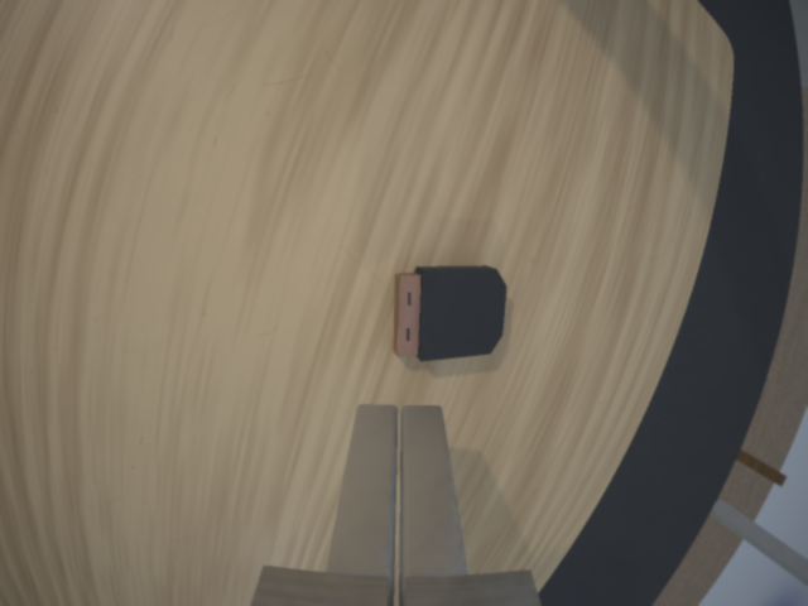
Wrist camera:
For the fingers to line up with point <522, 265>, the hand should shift 5.3 centimetres right.
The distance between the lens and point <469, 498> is 19.6 centimetres.
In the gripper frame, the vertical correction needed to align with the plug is 2.8 centimetres up.
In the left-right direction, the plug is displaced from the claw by 1.8 centimetres right.
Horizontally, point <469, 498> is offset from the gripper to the right.
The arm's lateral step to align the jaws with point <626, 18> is 12.1 centimetres right.
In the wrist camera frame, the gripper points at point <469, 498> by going down.
